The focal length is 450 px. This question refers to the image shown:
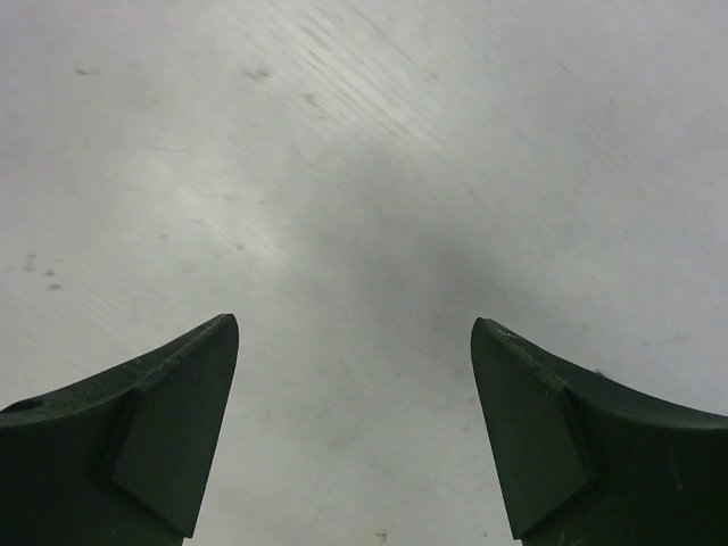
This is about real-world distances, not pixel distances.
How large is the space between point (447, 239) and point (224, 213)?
11.1cm

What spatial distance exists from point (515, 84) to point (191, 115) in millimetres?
152

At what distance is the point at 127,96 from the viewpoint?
0.685 feet

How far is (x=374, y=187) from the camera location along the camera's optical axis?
21.8 centimetres

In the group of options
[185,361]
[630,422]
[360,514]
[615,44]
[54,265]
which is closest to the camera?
[630,422]

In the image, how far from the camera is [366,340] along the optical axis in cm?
23.6

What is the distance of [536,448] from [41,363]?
258 millimetres

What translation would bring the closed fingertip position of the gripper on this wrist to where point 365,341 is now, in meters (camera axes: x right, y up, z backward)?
(0.005, -0.018, -0.087)

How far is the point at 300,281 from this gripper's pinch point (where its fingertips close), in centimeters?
8.6

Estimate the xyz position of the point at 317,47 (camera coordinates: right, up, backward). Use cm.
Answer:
(-2.0, 10.2, -20.3)

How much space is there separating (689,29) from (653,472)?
8.86 inches

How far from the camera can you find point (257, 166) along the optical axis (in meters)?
0.22

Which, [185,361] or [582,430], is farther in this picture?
[185,361]

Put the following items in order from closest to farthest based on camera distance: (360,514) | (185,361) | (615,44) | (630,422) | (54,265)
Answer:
(630,422) < (185,361) < (615,44) < (54,265) < (360,514)

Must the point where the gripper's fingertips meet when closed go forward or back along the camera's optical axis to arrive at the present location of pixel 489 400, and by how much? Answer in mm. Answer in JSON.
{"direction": "back", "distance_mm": 22}

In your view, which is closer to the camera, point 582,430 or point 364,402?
point 582,430

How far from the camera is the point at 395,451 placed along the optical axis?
25.2cm

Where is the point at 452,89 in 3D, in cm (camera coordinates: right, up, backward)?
(4.2, 8.4, -20.7)

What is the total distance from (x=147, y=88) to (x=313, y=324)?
0.456ft

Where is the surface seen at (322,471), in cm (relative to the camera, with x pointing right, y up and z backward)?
(-2.2, -11.4, -25.5)

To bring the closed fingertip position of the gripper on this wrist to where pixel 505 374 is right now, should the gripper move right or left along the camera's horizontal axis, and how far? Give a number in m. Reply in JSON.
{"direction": "right", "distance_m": 0.040}

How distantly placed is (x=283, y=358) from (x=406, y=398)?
0.07m

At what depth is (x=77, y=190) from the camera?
0.22m

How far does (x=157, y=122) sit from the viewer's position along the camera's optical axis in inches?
8.33

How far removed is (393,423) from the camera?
0.25 meters

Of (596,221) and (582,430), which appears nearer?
(582,430)

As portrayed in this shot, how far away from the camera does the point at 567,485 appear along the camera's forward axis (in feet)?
0.27
